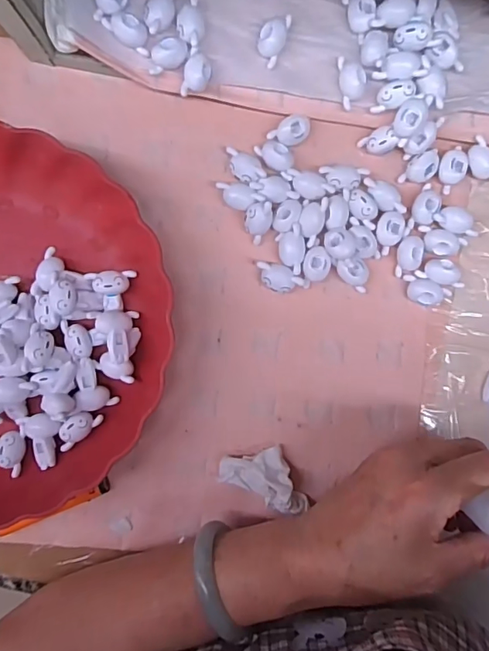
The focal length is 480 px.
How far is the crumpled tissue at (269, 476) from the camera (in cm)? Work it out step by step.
Edge pixels: (221, 459), (309, 507)
Real span ≈ 7.0 cm
Apparent span = √((309 − 221)² + (507 − 459)²) = 100 px
Depth = focal length × real span / apparent span = 480 × 7.0 / 100 = 33.6 cm
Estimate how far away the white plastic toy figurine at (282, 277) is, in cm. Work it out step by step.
Edge pixels: (260, 273), (309, 285)
Real span ≈ 3.5 cm
Apparent span = √((309 − 260)² + (285 − 273)²) = 50 px
Depth = focal length × real span / apparent span = 480 × 3.5 / 50 = 33.6 cm
